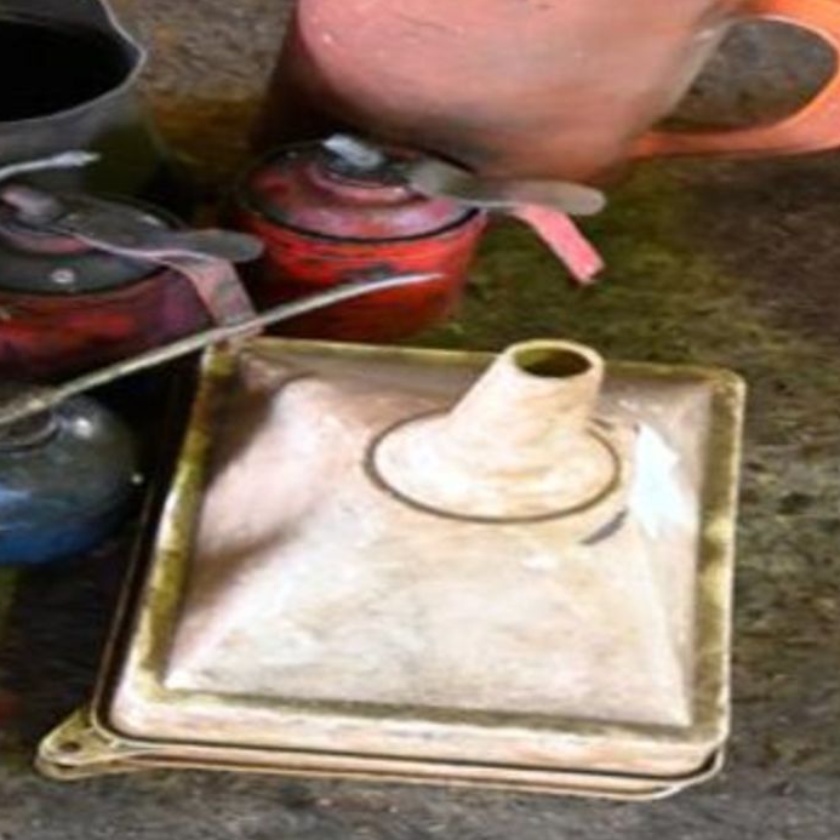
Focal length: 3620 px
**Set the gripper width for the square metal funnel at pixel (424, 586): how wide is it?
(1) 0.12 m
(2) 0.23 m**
2

